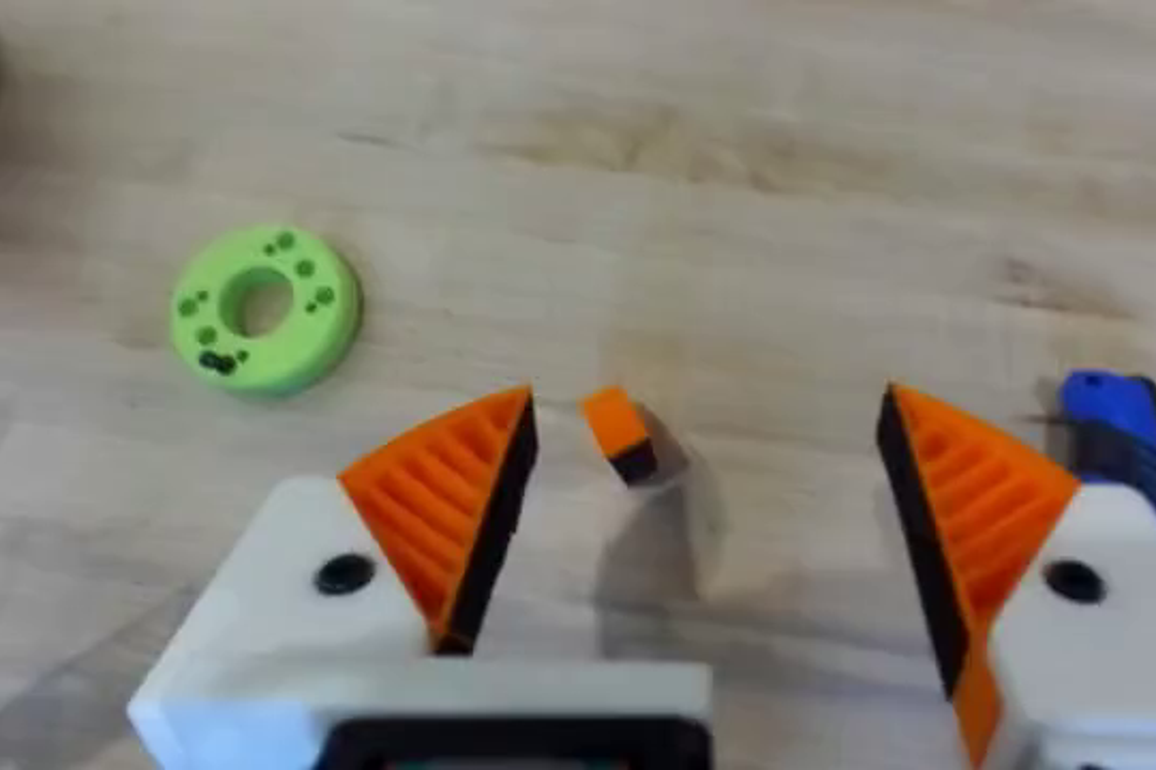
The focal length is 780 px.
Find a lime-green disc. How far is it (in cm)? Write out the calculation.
Position in the image: (272, 364)
Opposite edges: (172, 310), (358, 310)
Apparent size = 358 - 172 = 186 px
Actual size ~ 9.4 cm
Depth = focal length * actual size / apparent size = 780 * 9.4 / 186 = 39.4 cm
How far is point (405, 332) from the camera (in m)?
0.414
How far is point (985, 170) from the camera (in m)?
0.440
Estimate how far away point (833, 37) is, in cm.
46.5
